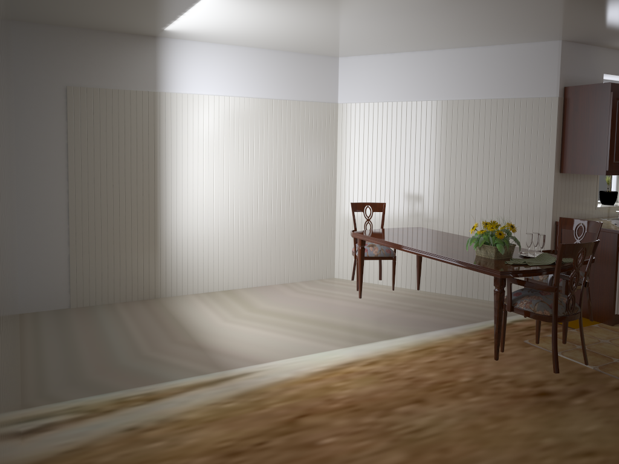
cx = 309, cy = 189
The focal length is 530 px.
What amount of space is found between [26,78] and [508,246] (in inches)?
157

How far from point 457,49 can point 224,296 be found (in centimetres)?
331

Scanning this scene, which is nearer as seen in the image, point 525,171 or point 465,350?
point 465,350

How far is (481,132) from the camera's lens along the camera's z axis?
5147 millimetres

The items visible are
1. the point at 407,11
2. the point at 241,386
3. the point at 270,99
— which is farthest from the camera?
the point at 270,99

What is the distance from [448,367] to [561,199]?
2230 millimetres

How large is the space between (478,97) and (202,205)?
2.88 m

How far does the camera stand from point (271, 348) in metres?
3.86

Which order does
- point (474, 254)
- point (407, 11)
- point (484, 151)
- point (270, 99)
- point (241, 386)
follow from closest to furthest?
point (241, 386) → point (474, 254) → point (407, 11) → point (484, 151) → point (270, 99)

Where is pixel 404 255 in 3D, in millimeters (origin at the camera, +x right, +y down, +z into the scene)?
(998, 692, 5600)

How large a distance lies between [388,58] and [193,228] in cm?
264

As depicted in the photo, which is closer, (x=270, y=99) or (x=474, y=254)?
(x=474, y=254)

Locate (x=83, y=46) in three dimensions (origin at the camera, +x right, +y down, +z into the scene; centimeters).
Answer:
(-196, -124, 464)

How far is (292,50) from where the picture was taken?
549 centimetres

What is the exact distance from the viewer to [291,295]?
526 cm

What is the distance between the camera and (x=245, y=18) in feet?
13.7

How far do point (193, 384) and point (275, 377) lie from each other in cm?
50

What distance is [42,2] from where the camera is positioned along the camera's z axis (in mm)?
3791

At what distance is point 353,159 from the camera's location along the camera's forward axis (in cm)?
582

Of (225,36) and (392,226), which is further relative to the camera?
(392,226)

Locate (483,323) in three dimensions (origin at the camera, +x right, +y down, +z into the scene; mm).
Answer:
(1466, 1133, 4509)

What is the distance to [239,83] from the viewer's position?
5.33 meters

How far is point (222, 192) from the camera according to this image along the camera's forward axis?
5.33m
